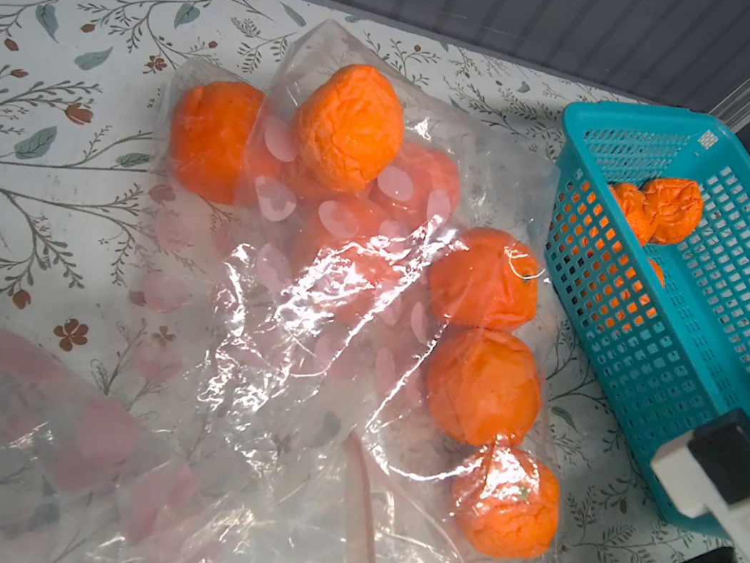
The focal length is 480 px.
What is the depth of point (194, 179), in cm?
29.7
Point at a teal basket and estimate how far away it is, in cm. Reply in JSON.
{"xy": [748, 336], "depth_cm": 49.5}
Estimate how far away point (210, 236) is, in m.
0.322
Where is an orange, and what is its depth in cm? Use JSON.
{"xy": [350, 119], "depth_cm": 25.4}
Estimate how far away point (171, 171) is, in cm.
32.9
